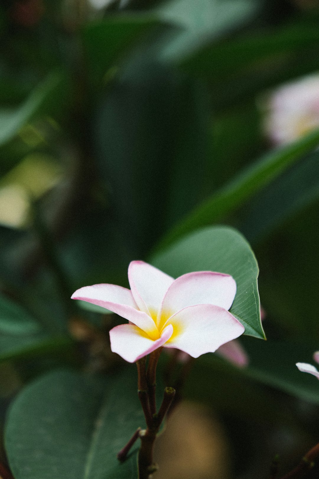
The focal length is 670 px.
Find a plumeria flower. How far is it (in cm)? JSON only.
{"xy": [168, 311], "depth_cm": 28.5}
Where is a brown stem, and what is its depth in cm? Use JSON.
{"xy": [143, 390], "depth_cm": 27.3}
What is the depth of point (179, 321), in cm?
27.6
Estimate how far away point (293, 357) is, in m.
0.408
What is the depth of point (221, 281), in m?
0.281
